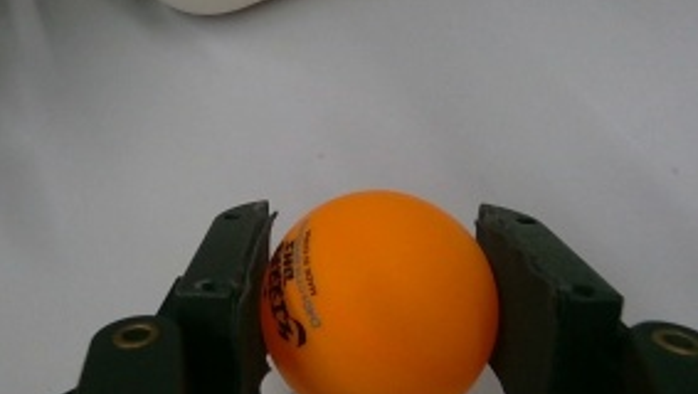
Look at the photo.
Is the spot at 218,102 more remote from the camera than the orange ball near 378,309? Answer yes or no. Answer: yes
